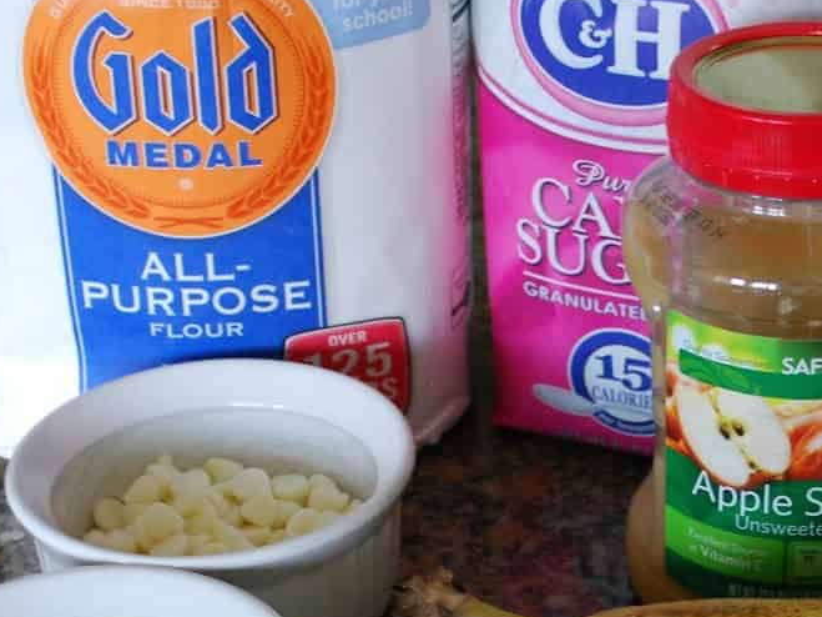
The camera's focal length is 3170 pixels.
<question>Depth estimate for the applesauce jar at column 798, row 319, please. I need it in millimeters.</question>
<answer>760 mm</answer>
